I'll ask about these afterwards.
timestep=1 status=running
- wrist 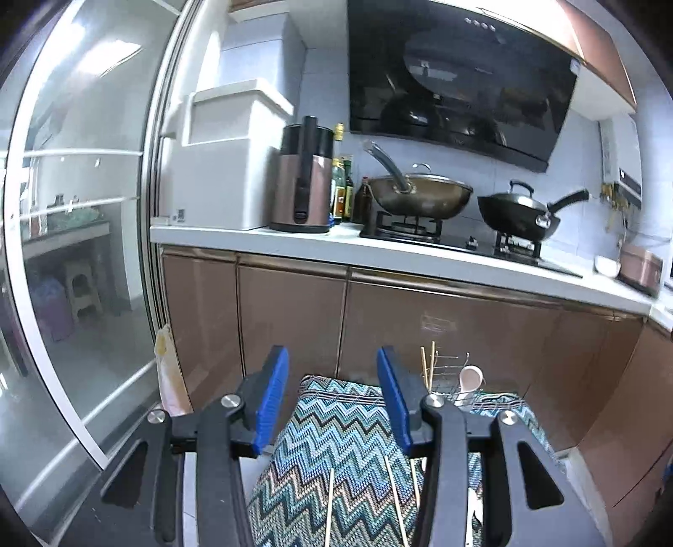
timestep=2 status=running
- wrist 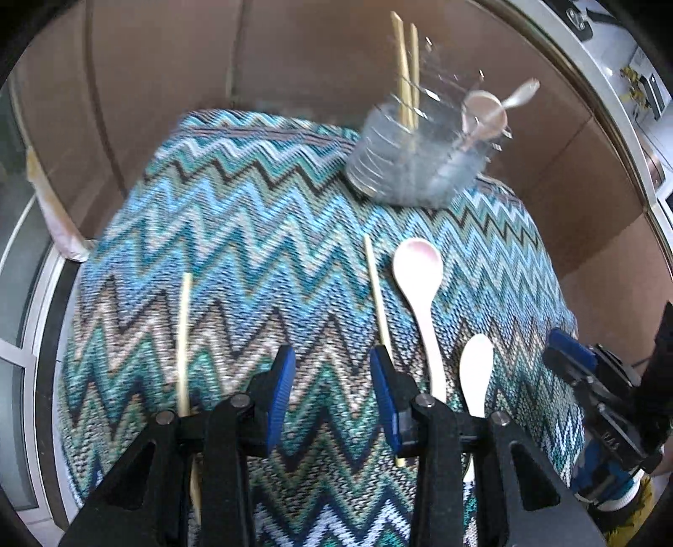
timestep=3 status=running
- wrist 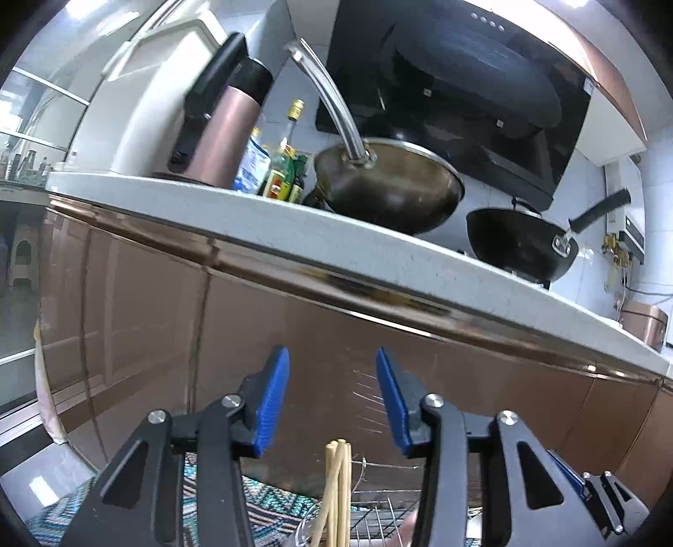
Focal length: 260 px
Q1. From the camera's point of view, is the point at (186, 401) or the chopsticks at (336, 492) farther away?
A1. the point at (186, 401)

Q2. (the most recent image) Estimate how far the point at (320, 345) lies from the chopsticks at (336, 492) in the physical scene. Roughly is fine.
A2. 137 millimeters

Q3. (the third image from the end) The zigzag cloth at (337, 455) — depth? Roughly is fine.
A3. 392 millimeters

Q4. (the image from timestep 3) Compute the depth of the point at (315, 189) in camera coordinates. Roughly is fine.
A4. 738 millimeters

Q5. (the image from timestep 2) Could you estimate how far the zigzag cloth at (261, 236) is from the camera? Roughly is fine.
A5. 203 millimeters

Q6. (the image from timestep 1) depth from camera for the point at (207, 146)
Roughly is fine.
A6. 498 millimeters

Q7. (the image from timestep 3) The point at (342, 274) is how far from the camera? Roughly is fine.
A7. 232 millimeters

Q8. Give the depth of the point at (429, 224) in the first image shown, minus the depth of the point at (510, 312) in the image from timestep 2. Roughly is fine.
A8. 540 millimeters

